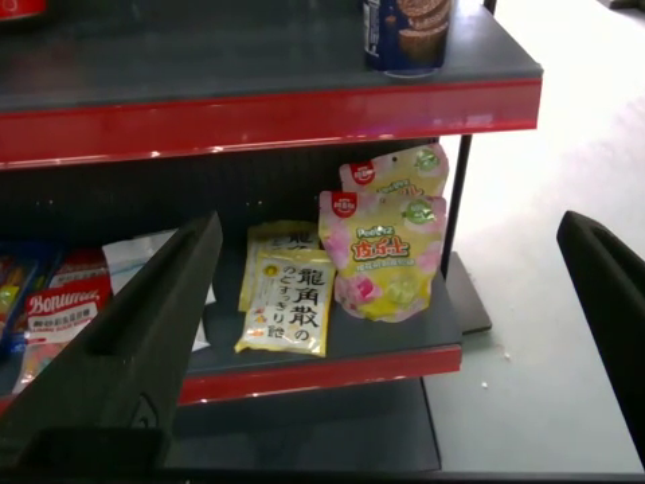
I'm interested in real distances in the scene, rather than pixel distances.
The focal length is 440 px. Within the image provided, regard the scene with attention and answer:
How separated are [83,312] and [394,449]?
685 millimetres

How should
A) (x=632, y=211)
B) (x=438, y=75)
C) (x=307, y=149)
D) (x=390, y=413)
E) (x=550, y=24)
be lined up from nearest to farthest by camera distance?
1. (x=438, y=75)
2. (x=307, y=149)
3. (x=390, y=413)
4. (x=632, y=211)
5. (x=550, y=24)

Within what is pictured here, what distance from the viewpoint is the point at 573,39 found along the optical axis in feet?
8.957

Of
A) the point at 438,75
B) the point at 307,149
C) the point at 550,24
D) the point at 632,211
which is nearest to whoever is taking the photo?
the point at 438,75

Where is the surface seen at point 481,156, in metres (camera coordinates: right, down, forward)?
(0.711, -0.380, 1.926)

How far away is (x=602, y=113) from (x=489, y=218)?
1.061m

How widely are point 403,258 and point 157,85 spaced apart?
39.7 cm

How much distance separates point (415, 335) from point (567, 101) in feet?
6.920

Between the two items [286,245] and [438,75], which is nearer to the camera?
[438,75]

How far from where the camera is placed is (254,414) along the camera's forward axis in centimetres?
103.5

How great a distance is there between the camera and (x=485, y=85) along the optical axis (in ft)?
1.113

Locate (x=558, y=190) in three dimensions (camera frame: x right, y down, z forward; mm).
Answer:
(978, -214, 1764)

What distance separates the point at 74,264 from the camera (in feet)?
2.577

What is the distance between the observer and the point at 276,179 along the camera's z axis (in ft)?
2.681

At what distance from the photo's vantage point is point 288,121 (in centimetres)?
34.0

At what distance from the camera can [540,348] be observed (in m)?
1.270

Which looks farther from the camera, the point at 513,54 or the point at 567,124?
the point at 567,124

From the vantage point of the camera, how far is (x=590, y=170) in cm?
184.4

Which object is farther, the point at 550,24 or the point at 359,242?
the point at 550,24

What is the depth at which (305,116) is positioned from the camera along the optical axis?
13.38 inches

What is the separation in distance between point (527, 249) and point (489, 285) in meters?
0.242

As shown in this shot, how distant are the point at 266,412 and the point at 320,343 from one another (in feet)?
1.529

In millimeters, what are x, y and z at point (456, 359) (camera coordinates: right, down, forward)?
(207, 182, 669)
